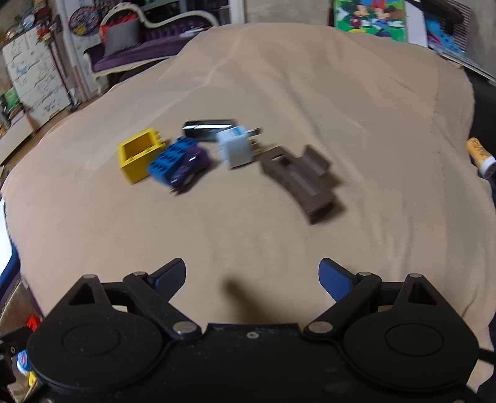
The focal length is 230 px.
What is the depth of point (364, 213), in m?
0.217
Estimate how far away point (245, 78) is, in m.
0.423
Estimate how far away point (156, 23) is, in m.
1.584
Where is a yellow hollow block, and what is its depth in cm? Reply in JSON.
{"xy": [139, 157], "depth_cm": 25.5}
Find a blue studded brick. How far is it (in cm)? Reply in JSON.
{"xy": [170, 160], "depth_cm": 25.2}
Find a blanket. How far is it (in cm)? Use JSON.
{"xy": [279, 93], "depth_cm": 36.6}
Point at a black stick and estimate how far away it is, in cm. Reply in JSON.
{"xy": [208, 128], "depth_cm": 28.0}
